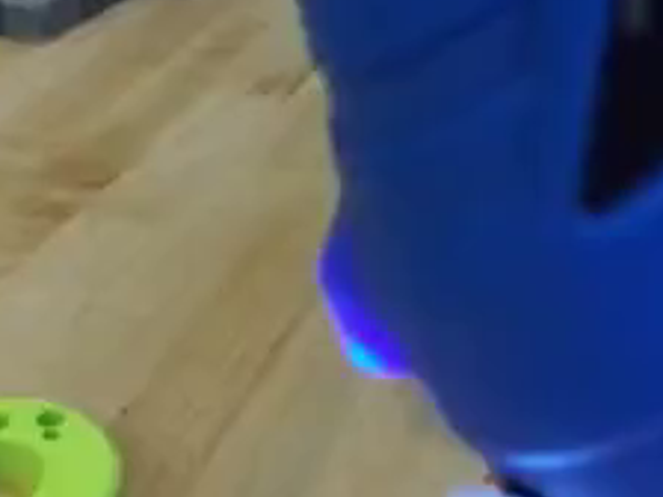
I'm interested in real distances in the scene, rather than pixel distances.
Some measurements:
### Distance of the spot at column 640, row 131 relative to the spot at column 617, row 445? Reply in plain English.
The segment joining the spot at column 617, row 445 and the spot at column 640, row 131 has a length of 3.6 cm.

### Range to the spot at column 75, row 42? Reply in plain English.
In camera coordinates, the spot at column 75, row 42 has a depth of 72.8 cm.

### Report the depth value at the spot at column 66, row 229. Reply in plain English.
From the viewpoint of this photo, the spot at column 66, row 229 is 53.5 cm away.

### Along the viewing direction, how far away is the spot at column 602, row 489? Reply in plain English.
From the viewpoint of this photo, the spot at column 602, row 489 is 11.6 cm away.

### Between the spot at column 617, row 445 and the spot at column 140, row 471, what's closest to the camera? Reply in plain English.
In the depth comparison of the spot at column 617, row 445 and the spot at column 140, row 471, the closer one is the spot at column 617, row 445.

### What is the Euclidean distance between the spot at column 312, row 193 and the spot at column 75, row 42? Reply in plain English.
The spot at column 75, row 42 lies at a distance from the spot at column 312, row 193 of about 24.1 cm.

### I'd like to know the distance between the spot at column 66, row 229 and the spot at column 602, row 489. Reply in plain English.
Going straight from the spot at column 66, row 229 to the spot at column 602, row 489 covers 45.0 cm.

### I want to know how far the spot at column 640, row 131 is from the camera. Reply in plain English.
The distance between the lens and the spot at column 640, row 131 is 9.0 cm.

